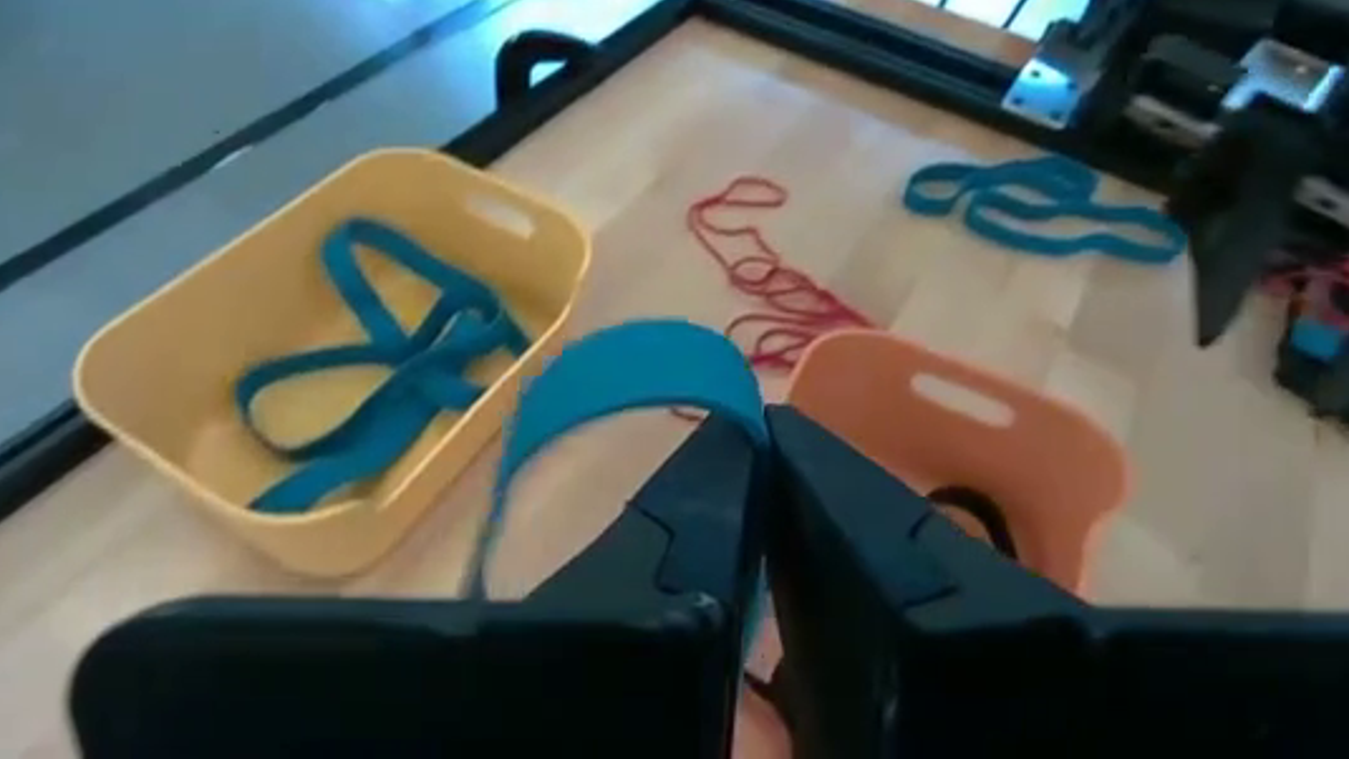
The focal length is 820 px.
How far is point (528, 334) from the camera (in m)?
0.445
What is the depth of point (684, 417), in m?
0.430
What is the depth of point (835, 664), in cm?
6.8
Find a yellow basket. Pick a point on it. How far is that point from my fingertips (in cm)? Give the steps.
Where the fingertips would meet: at (746, 456), depth ≈ 11.0 cm
Yellow basket: at (250, 308), depth ≈ 39.1 cm
Ahead = object depth - fingertip depth = 39.1 - 11.0 = 28.1 cm
Right of the fingertips ≈ -21.2 cm
Down from the fingertips ≈ -2.1 cm
Distance = sqrt(ahead^2 + right^2 + down^2) = sqrt(28.1^2 + (-21.2)^2 + (-2.1)^2) = 35.3 cm
